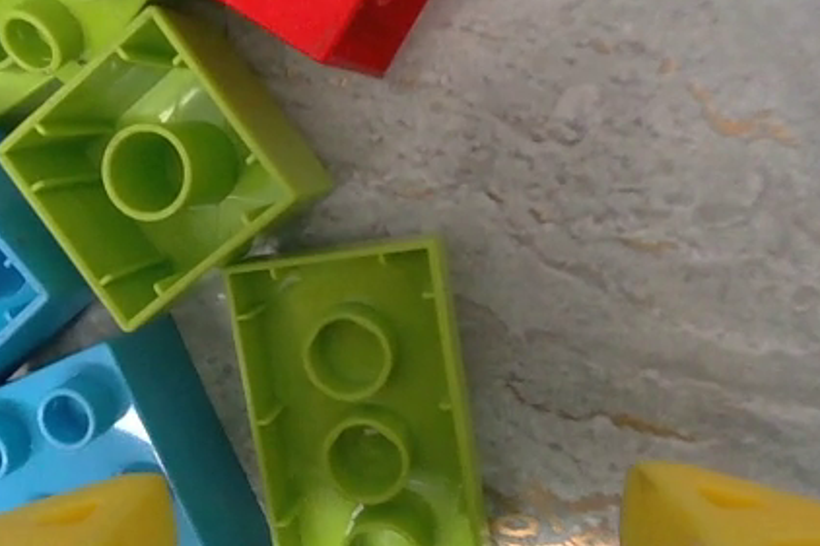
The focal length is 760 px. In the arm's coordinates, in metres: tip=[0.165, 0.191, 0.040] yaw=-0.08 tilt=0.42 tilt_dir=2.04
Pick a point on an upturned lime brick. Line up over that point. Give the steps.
Upturned lime brick: at (368, 478)
Going straight down, the gripper lands at: (428, 440)
Offset right in the image ~ -0.009 m
Offset up in the image ~ -0.007 m
Image right, in the arm's axes = (cos(yaw), sin(yaw)) = (cos(-0.08), sin(-0.08)) = (0.997, -0.080)
Image up, in the arm's axes = (-sin(yaw), cos(yaw)) = (0.080, 0.997)
Move = offset right * image right + offset up * image up = -0.009 * (0.997, -0.080) + (-0.007) * (0.080, 0.997) = (-0.010, -0.006) m
Target = tip + move = (0.165, 0.191) + (-0.010, -0.006) = (0.155, 0.185) m
Length of the move = sqrt((-0.010)**2 + (-0.006)**2) = 0.012 m
Lined up before the move (within 0.02 m)? 0.012 < 0.02, so yes
